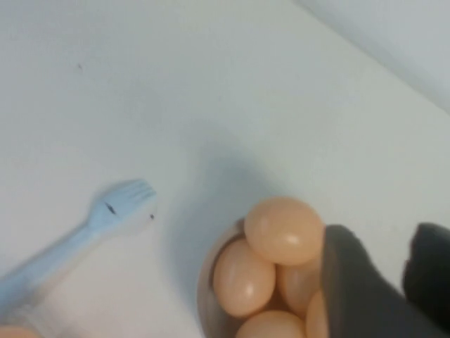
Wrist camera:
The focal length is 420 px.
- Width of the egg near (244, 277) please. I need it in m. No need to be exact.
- Roughly 0.04 m.
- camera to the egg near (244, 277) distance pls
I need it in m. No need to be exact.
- Roughly 0.27 m.
